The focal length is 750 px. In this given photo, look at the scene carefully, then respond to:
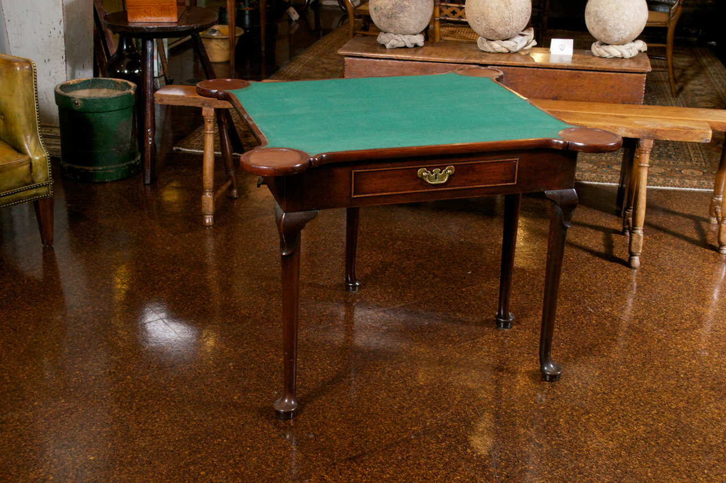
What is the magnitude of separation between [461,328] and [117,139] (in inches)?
88.5

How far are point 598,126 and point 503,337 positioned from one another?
108 centimetres

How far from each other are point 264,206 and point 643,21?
2079 millimetres

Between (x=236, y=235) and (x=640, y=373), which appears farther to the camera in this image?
(x=236, y=235)

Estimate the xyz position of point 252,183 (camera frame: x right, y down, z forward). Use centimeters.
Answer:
(-61, -32, 412)

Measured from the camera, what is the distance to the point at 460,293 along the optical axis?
3012 millimetres

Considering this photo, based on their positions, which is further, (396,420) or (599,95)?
(599,95)

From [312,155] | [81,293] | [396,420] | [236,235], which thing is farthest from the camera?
[236,235]

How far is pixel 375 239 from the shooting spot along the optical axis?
3.47m

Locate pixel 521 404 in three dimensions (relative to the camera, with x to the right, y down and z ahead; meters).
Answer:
(0.49, 0.51, 2.34)

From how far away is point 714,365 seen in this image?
2564mm

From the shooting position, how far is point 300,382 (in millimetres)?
2426

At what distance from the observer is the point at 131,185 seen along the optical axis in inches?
159

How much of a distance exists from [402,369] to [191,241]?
1.34 metres

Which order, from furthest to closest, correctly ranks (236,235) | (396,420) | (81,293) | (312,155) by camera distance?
(236,235) → (81,293) → (396,420) → (312,155)

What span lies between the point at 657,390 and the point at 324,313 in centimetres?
119

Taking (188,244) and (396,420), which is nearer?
(396,420)

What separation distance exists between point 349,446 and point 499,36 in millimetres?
2424

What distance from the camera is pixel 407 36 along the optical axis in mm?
3910

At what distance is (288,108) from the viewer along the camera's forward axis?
7.70 feet

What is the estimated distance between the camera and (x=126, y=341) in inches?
103

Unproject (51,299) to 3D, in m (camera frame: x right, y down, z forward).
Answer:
(-1.19, 0.22, 2.87)

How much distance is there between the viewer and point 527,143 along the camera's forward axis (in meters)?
2.05
